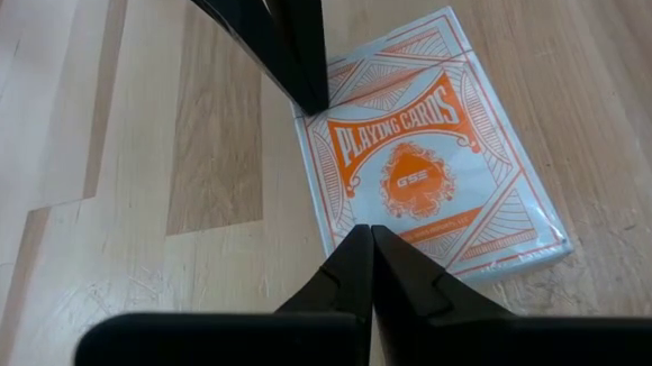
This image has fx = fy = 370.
Question: Not the pixel distance, the real one: how far is the spot at pixel column 373, row 143 from the spot at pixel column 360, row 84? No need to be exact. Write numbers in words.
Answer: One inch

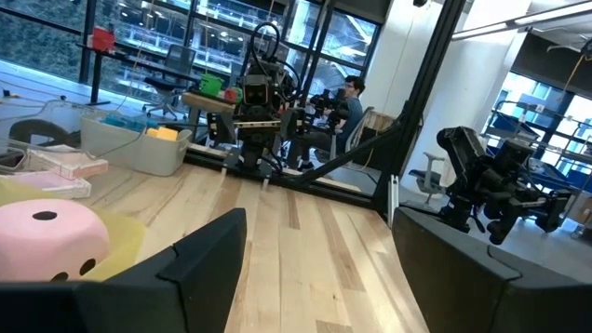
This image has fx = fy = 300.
Question: Not the pixel distance, the real one: how far is the spot at pixel column 316, row 274 from the spot at pixel column 48, row 18? No need to be exact. Write numbers in words.
Answer: Two hundred seventeen inches

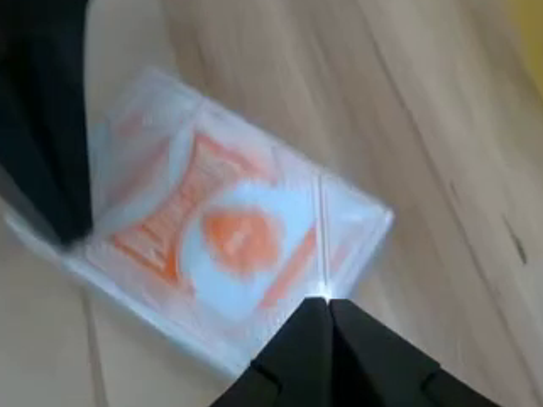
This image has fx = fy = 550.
Question: Not the pixel distance, the real one: how far is the spot at pixel column 354, row 0 from the spot at pixel column 100, row 129? No need to be exact. Write numbers in words.
Answer: Four inches

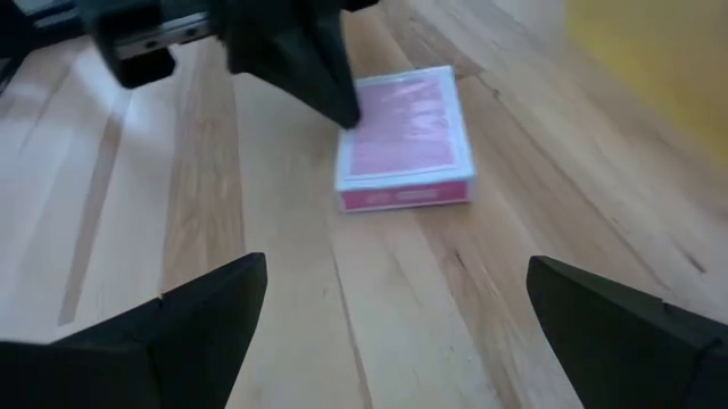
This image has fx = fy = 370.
Question: Not the pixel distance, the real one: how far is the spot at pixel column 298, row 356 from the spot at pixel column 147, row 258? No need to be exact. Write numbers in words.
Answer: Four inches

